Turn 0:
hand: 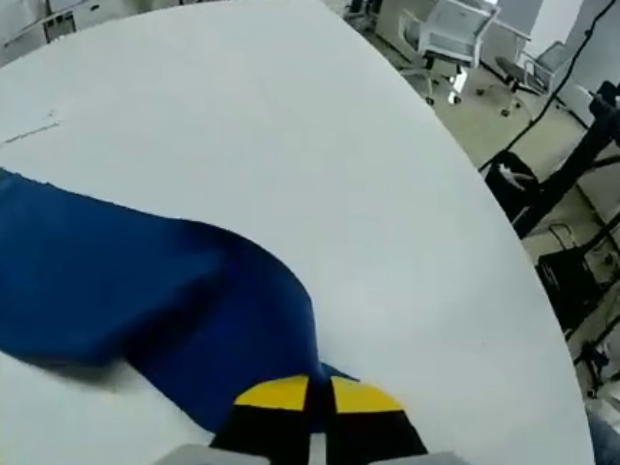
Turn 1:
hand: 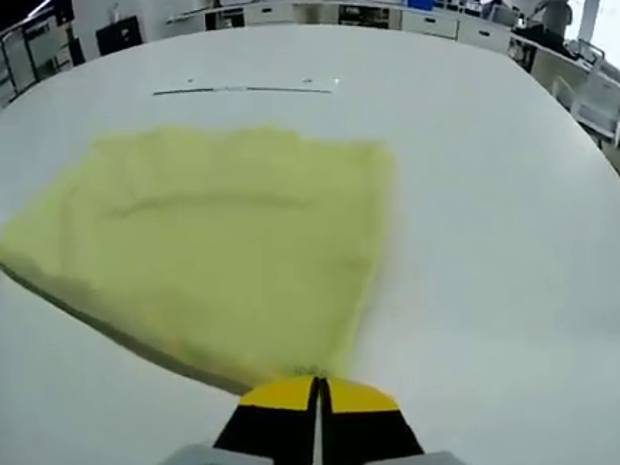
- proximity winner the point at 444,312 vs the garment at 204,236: the point at 444,312
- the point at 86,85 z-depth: 0.585 m
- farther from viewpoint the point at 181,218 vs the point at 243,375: the point at 181,218
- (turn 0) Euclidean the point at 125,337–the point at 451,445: 0.187 m
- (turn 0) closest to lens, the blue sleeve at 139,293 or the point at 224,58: the blue sleeve at 139,293
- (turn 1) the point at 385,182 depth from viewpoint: 0.224 m
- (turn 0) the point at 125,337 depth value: 0.134 m
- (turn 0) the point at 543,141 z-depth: 1.981 m
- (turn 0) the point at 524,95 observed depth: 2.571 m
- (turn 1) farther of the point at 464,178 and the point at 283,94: the point at 283,94
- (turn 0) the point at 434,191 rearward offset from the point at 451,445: 0.113 m
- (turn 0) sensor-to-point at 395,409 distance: 0.080 m
